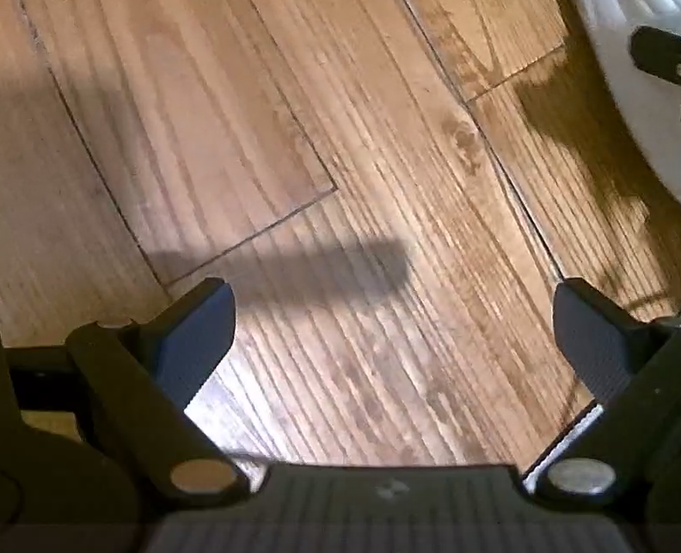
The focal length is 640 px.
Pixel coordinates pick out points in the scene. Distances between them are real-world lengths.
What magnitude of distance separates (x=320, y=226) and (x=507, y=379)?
100 millimetres

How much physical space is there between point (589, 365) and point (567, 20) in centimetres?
22.9

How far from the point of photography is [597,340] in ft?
0.39

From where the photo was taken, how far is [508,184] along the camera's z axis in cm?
26.4

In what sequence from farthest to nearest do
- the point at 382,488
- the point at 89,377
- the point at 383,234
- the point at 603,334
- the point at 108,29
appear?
the point at 383,234 > the point at 108,29 > the point at 603,334 > the point at 89,377 > the point at 382,488

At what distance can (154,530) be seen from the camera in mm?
59

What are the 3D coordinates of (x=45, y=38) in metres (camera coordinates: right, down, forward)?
(-0.103, -0.076, 0.193)

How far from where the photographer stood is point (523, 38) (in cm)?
27.4

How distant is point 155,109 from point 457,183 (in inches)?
4.78

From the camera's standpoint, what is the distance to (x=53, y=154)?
0.635 ft

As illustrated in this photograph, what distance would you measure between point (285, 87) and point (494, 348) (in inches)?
5.17

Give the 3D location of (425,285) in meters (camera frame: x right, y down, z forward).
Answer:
(0.032, 0.004, 0.245)

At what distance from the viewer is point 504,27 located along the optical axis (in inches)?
10.64

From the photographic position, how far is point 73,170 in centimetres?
19.6

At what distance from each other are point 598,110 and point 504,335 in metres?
0.12

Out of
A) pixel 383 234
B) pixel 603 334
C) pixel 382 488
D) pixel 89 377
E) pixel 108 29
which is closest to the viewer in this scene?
pixel 382 488

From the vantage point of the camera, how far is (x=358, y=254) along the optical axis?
0.769 ft

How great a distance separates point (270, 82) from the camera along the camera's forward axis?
225 millimetres

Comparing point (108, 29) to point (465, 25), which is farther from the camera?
point (465, 25)

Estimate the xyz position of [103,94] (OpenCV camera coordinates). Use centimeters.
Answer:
(-8.1, -5.8, 20.1)

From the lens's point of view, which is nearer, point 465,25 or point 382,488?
point 382,488

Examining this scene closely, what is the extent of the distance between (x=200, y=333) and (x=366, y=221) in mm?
121

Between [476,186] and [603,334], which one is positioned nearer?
[603,334]
